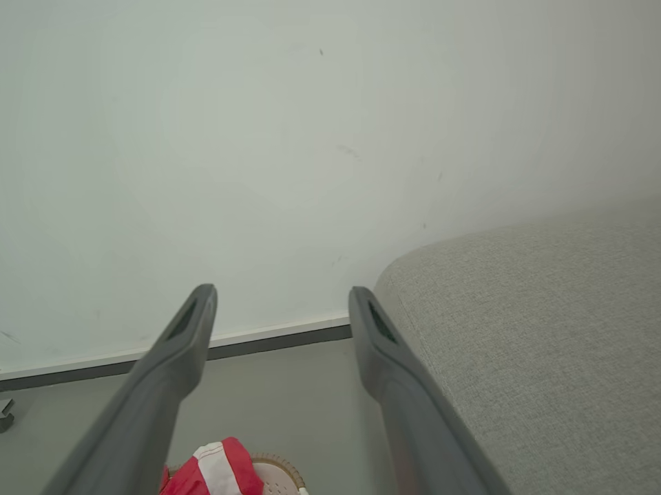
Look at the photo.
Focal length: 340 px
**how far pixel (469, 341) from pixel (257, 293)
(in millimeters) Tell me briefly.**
My estimate is 534 millimetres.

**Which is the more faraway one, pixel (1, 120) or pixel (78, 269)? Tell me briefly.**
That would be pixel (78, 269).

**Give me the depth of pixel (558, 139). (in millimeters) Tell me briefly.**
671 millimetres from the camera.

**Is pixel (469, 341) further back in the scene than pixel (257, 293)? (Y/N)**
N

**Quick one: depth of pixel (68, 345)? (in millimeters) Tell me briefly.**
That's 764 millimetres.

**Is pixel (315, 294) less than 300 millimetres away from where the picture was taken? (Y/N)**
N

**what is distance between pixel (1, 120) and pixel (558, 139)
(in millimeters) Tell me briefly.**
About 1023 millimetres.

